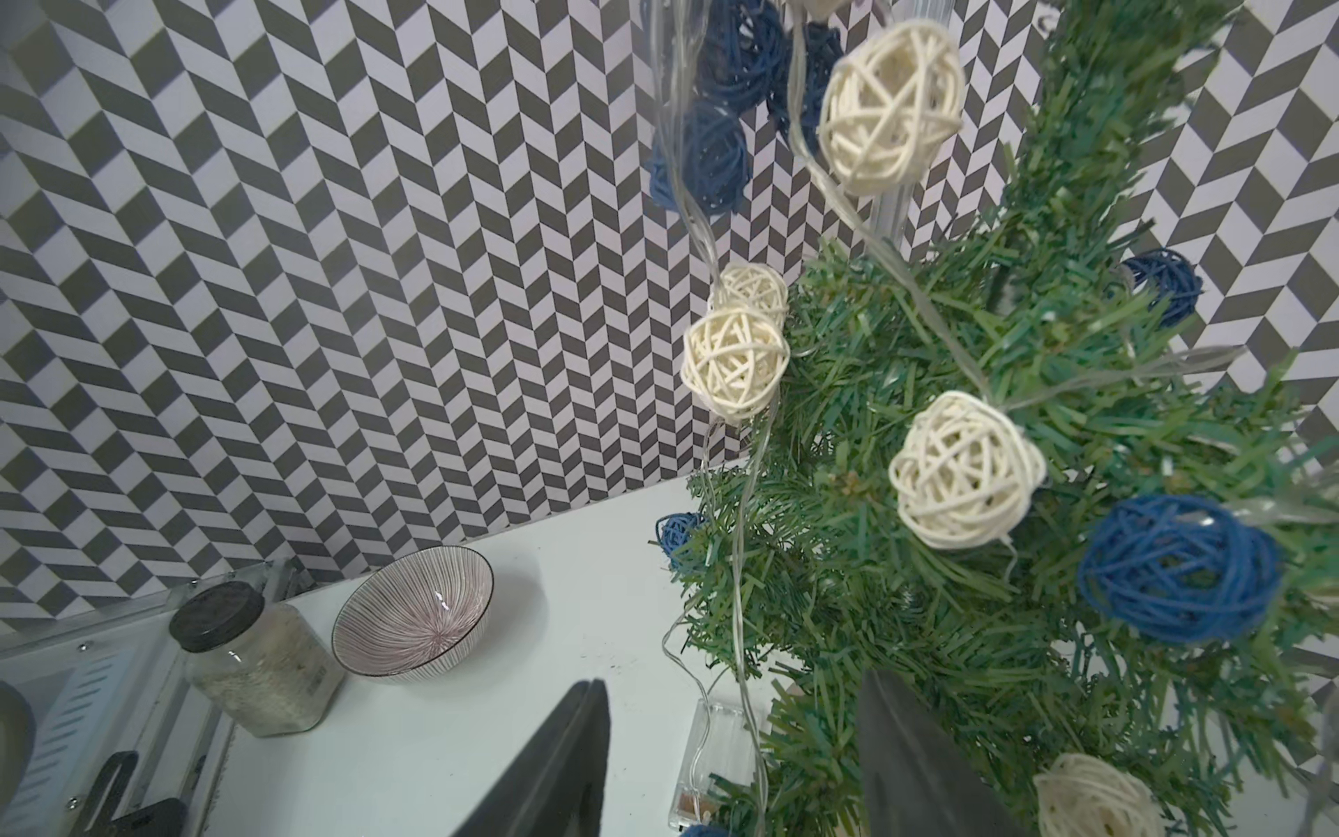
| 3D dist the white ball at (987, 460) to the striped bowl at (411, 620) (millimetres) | 447 |
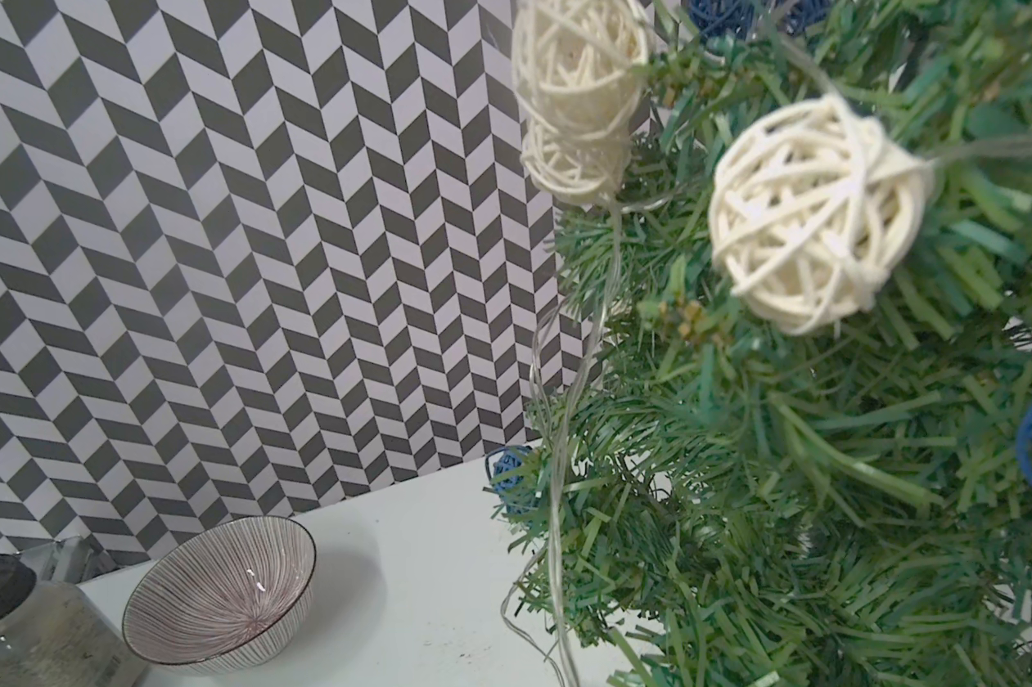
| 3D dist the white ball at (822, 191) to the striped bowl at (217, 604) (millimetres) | 449 |
